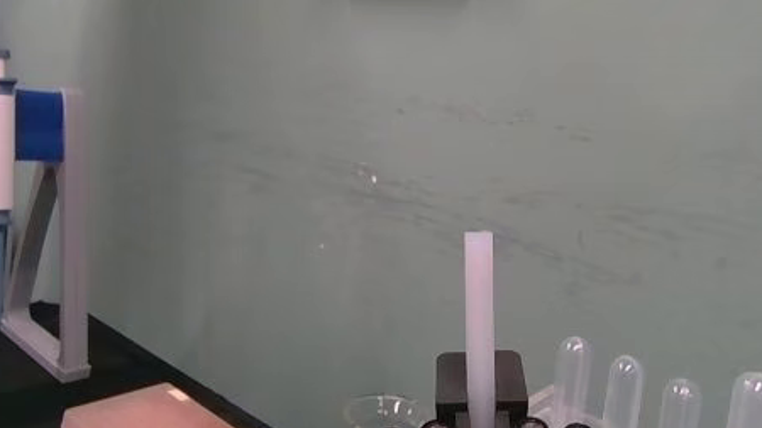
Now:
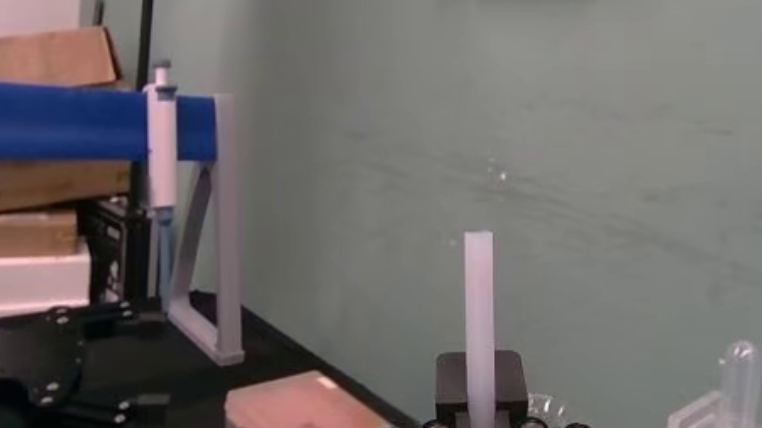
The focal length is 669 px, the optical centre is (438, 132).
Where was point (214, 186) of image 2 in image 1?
[60, 189]
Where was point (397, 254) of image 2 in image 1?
[265, 259]
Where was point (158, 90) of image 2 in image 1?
out of view
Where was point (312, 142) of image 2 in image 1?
[177, 143]
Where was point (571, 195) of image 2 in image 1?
[439, 198]
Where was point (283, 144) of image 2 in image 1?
[146, 144]
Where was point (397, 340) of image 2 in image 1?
[263, 348]
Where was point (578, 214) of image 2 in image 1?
[446, 216]
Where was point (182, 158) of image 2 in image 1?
[21, 157]
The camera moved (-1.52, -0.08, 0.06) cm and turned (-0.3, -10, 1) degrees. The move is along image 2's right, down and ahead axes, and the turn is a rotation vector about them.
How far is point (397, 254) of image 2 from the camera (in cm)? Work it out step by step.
Match in image 1: (265, 259)
Lens distortion: small
With the camera's turn undone = (265, 259) rotated by (0.3, 10, -1) degrees = (388, 254)
Parallax in x = 388 − 397 = -9 px, too small to triangulate
Estimated depth ≈ 104.8 cm
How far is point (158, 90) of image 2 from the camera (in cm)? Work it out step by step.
Match in image 1: out of view, so can't triangulate
Estimated depth ≈ 63.9 cm
